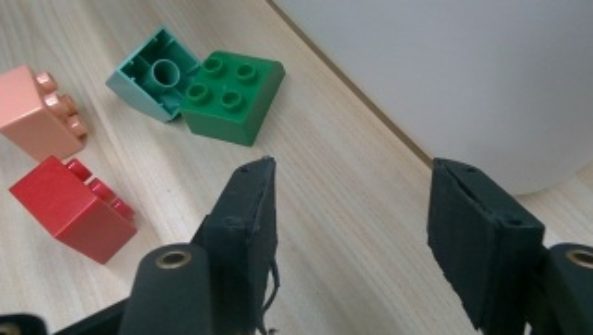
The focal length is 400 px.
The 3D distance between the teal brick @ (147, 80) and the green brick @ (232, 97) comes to 4.6 cm.
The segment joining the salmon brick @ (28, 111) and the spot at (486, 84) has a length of 17.3 cm.
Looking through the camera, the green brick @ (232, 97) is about 17.7 cm away.
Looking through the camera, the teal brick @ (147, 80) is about 19.3 cm away.
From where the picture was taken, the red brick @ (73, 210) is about 14.3 cm away.
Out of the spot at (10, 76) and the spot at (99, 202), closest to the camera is the spot at (99, 202).
